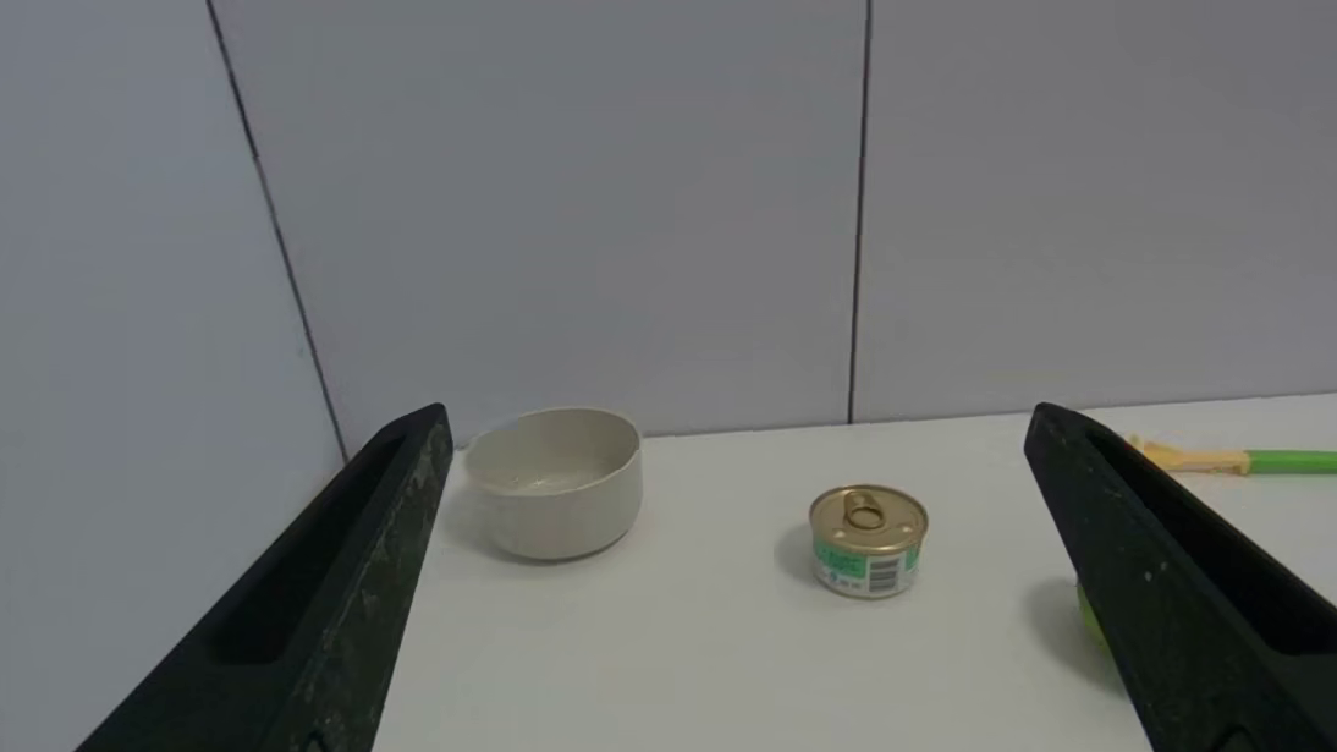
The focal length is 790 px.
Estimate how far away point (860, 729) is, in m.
0.365
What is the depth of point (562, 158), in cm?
52.2
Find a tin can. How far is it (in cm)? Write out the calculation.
Pixel: (869, 539)
Edge pixels: (813, 542), (923, 542)
Apparent span = 923 - 813 = 110 px
Actual span ≈ 5.9 cm
Distance = focal length * actual span / apparent span = 790 * 5.9 / 110 = 42.4 cm
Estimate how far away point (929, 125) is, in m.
0.516
